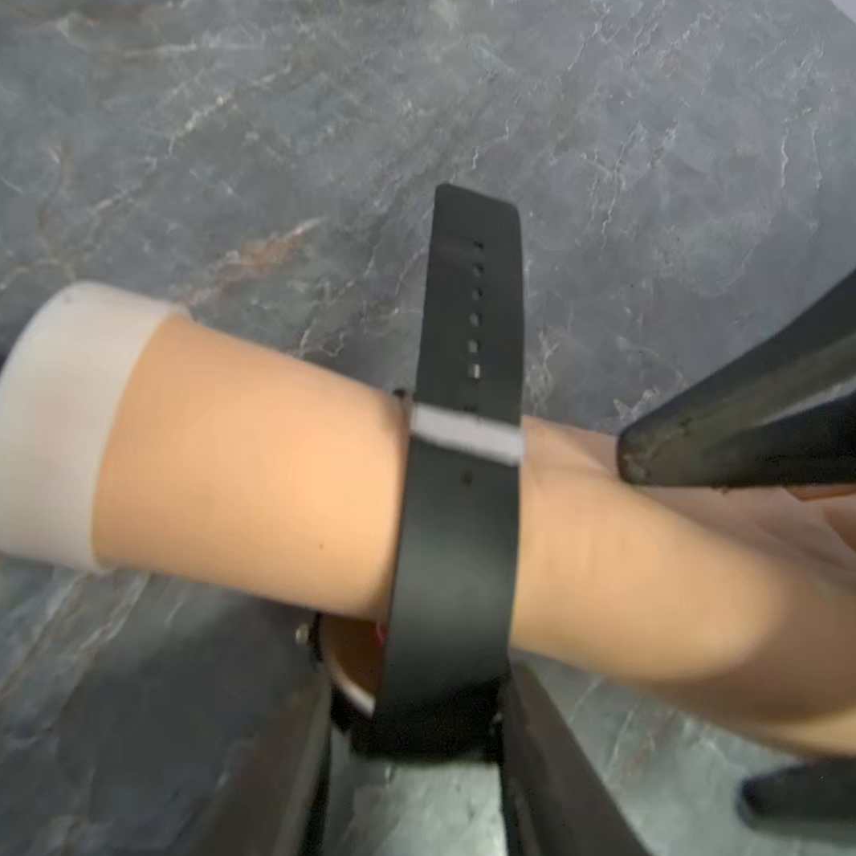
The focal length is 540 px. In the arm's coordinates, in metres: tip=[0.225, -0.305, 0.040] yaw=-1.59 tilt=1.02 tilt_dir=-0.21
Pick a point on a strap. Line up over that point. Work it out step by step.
Strap: at (456, 555)
Where the gripper would land: (402, 696)
Offset right in the image ≈ 0.002 m
Offset up in the image ≈ 0.017 m
Image right, in the arm's axes = (cos(yaw), sin(yaw)) = (cos(-1.59), sin(-1.59)) = (-0.019, -1.000)
Image up, in the arm's axes = (-sin(yaw), cos(yaw)) = (1.000, -0.019)
Move = offset right · image right + offset up · image up = 0.002 · (-0.019, -1.000) + 0.017 · (1.000, -0.019) = (0.017, -0.002) m
Goal = tip + move = (0.225, -0.305) + (0.017, -0.002) = (0.242, -0.307) m
Length of the move = √(0.017² + (-0.002)²) = 0.017 m
Already lined up (within 0.02 m)? 0.017 < 0.02, so yes
